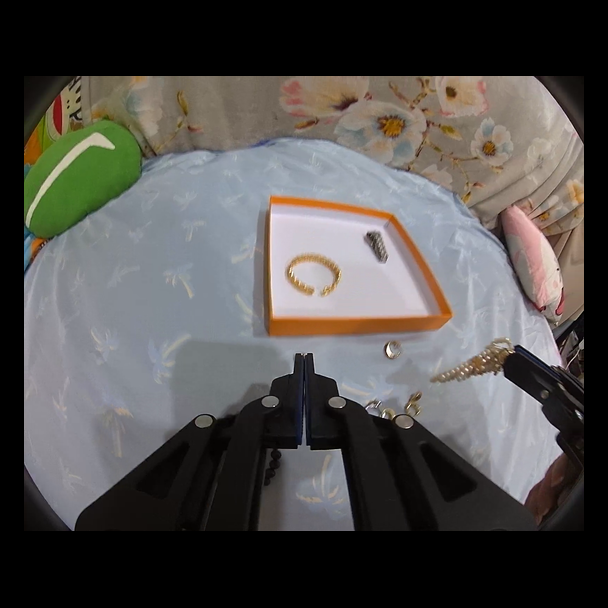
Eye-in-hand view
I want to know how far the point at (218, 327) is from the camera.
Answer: The camera is 18.4 cm from the point at (218, 327).
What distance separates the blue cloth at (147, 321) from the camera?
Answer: It's 16.9 cm away.
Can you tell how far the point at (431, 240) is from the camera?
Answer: 36.0 cm, roughly.
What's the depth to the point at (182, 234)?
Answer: Depth: 24.4 cm.
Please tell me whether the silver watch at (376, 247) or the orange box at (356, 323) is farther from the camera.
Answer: The silver watch is farther.
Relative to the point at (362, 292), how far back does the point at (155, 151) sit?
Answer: The point at (155, 151) is farther by 9.3 cm.
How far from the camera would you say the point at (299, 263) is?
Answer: 24.9 cm.
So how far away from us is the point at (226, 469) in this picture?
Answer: Somewhere near 4.4 cm.
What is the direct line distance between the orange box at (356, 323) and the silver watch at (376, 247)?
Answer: It comes to 15.4 cm.
